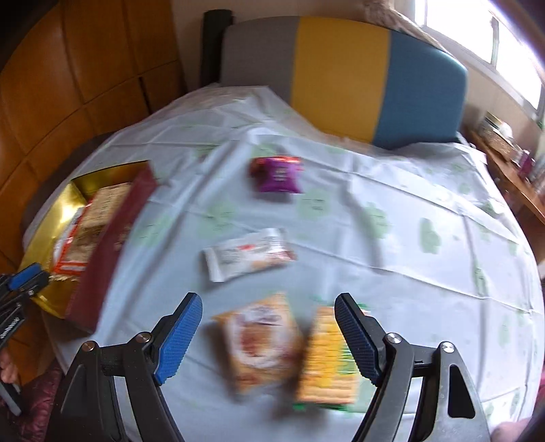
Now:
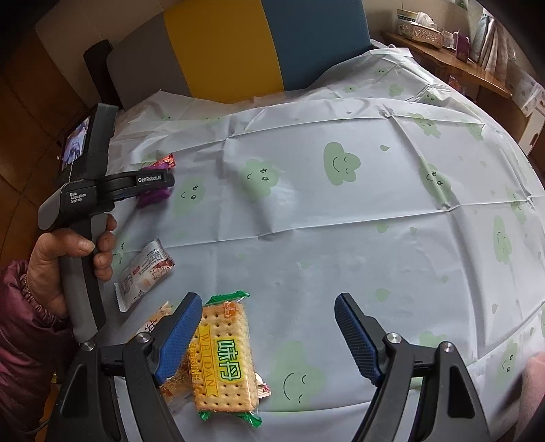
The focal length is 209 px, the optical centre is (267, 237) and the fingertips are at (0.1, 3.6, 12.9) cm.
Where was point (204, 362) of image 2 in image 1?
[328, 355]
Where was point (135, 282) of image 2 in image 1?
[242, 258]
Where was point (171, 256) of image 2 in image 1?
[294, 251]
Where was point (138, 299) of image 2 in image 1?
[239, 275]
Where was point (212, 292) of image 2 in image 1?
[329, 297]
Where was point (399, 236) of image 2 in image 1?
[451, 303]
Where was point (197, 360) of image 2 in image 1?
[318, 353]
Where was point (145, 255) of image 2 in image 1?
[261, 238]
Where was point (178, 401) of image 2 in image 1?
[263, 390]
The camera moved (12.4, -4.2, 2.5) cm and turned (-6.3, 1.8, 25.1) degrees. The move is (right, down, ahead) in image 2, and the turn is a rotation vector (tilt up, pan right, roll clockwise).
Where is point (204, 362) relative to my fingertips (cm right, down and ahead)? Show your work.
In image 1: (328, 355)
Lens distortion: too large to triangulate
Depth: about 13.1 cm
Right of the camera: about -4.7 cm
Down from the camera: about 9.4 cm
From the fingertips = (right, down, depth) - fingertips = (-4.7, 9.4, 13.1) - (0.1, 3.6, 12.9) = (-4.8, 5.8, 0.2) cm
Would closing now pinch that exact spot? no
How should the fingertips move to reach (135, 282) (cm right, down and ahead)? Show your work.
In image 1: (242, 258)
Lens distortion: too large to triangulate
Depth: about 19.5 cm
Right of the camera: about -14.7 cm
Down from the camera: about 5.0 cm
From the fingertips = (right, down, depth) - fingertips = (-14.7, 5.0, 19.5) - (0.1, 3.6, 12.9) = (-14.8, 1.4, 6.6) cm
Would closing now pinch that exact spot? no
